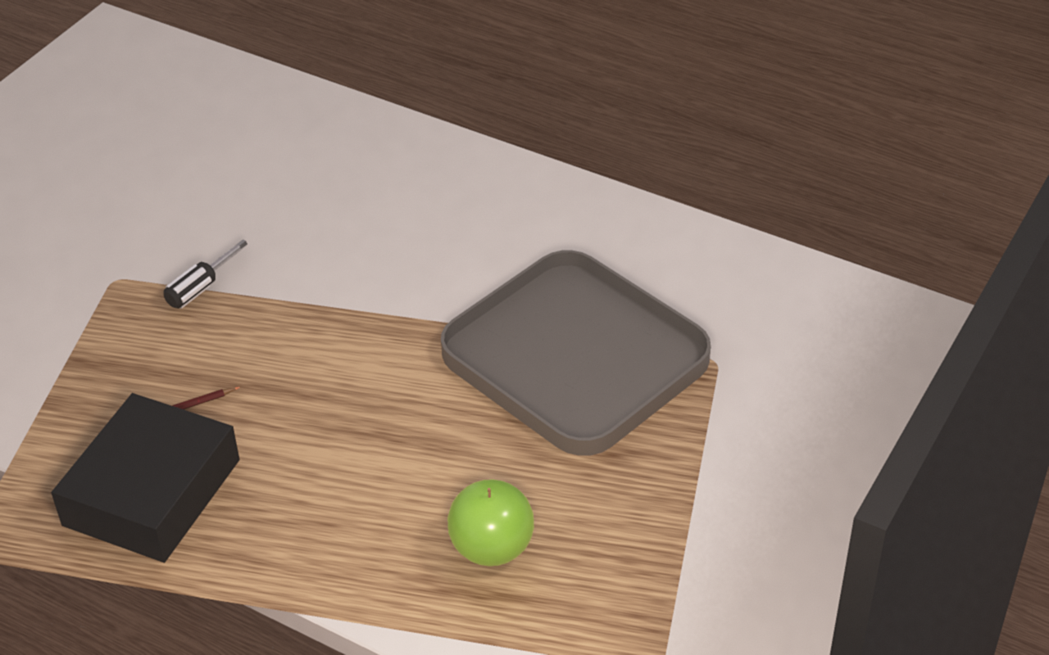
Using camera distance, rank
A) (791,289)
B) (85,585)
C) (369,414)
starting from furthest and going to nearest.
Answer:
1. (85,585)
2. (791,289)
3. (369,414)

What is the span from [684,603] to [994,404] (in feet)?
1.155

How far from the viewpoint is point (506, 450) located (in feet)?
5.325

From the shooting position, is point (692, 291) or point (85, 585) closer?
point (692, 291)

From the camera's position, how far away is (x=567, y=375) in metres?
1.686

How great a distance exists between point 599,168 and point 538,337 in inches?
49.76

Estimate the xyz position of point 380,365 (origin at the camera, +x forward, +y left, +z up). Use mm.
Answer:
(1704, 139, -37)

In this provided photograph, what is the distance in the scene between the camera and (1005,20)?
10.606 ft

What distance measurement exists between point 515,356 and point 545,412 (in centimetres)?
7.9

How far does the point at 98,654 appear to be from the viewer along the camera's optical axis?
2.269m

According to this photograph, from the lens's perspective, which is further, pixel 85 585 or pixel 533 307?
pixel 85 585

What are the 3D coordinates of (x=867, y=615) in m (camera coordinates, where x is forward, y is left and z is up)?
(1.084, -0.211, -0.177)

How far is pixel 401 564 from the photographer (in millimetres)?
1531

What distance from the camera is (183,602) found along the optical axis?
7.631 feet

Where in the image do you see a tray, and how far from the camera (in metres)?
(575, 351), 1.709 metres

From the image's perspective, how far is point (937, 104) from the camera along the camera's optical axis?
10.035 ft

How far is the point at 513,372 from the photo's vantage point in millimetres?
1690

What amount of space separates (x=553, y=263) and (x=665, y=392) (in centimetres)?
21.7
